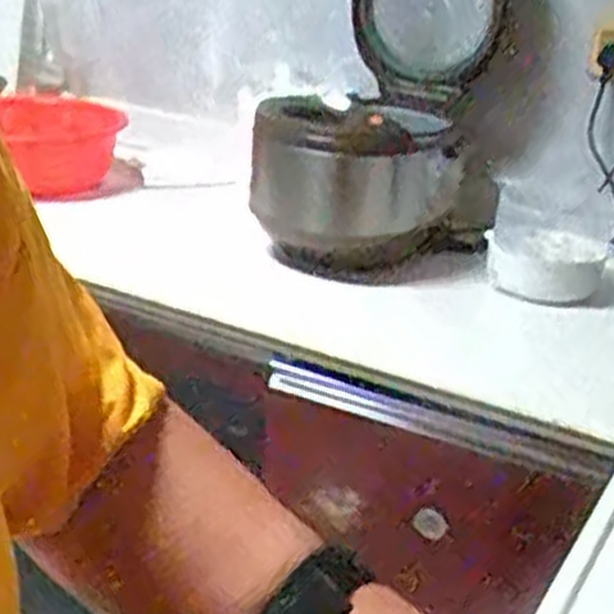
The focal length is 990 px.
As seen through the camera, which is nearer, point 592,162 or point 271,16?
point 592,162

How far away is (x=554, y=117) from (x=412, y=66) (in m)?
0.236

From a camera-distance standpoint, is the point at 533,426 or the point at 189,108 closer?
the point at 533,426

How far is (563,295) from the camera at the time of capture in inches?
55.46

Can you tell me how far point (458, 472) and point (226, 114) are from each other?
859mm

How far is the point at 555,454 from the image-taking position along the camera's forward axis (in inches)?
43.27

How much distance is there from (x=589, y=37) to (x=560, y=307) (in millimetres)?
468

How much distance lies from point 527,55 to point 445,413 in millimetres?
690

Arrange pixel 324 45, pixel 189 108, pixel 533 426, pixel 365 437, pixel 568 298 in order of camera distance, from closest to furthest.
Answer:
pixel 533 426, pixel 365 437, pixel 568 298, pixel 324 45, pixel 189 108

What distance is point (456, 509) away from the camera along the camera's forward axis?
122.6 cm

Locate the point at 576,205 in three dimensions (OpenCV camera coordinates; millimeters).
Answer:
(407, -153, 1534)

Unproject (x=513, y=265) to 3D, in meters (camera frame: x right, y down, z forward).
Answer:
(0.291, -0.058, 1.423)

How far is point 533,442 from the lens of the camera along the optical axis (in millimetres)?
1112

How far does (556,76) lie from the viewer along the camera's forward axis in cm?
157.9

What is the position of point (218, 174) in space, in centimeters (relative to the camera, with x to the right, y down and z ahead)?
(-16.0, -23.8, 179.9)

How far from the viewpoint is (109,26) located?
187.9 cm

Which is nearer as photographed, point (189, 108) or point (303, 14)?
point (303, 14)

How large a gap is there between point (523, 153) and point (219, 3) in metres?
0.600

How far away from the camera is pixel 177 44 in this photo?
71.47 inches

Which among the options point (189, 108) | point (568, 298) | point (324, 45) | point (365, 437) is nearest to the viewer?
point (365, 437)

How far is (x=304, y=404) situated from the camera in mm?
1287

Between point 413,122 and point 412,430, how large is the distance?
41.2 cm

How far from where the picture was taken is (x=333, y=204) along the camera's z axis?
130.3 centimetres
